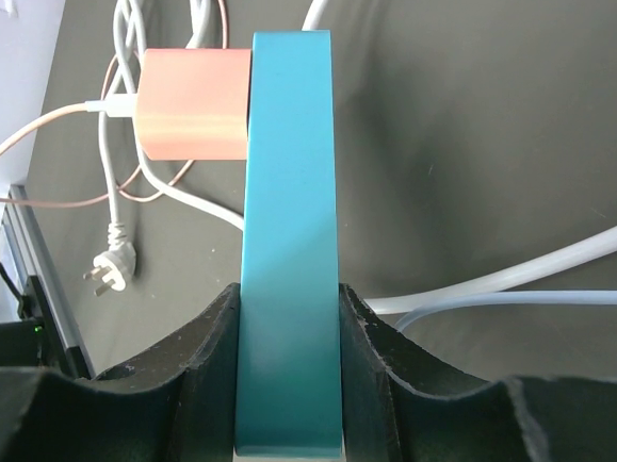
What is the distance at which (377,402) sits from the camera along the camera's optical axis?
0.235 ft

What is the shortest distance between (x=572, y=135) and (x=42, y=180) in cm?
61.7

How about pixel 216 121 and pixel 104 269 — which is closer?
pixel 216 121

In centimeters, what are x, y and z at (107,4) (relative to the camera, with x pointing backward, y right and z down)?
(-42.2, -20.6, -23.2)

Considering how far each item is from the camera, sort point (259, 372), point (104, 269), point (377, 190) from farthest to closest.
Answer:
1. point (104, 269)
2. point (377, 190)
3. point (259, 372)

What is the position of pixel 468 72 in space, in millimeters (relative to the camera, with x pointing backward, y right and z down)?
(-170, 65, -64)

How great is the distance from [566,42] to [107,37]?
1.388ft

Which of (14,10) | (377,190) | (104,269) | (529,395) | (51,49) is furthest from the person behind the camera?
(51,49)

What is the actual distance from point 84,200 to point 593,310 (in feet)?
1.523

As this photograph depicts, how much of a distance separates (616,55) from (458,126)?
0.054 meters

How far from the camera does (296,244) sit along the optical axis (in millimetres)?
130

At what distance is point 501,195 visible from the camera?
6.29 inches

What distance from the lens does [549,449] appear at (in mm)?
31

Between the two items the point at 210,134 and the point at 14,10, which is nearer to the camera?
the point at 210,134

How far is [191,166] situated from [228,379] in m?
0.228

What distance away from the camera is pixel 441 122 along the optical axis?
0.177 metres

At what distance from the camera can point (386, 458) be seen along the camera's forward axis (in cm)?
6.5

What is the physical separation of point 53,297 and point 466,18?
0.518m

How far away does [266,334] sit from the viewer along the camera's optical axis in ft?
0.394

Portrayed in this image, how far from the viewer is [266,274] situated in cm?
12.7

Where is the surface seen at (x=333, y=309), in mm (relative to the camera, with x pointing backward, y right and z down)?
(-123, 7, 23)

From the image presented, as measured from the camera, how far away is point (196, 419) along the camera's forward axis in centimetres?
7.1

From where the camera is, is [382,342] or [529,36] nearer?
[382,342]
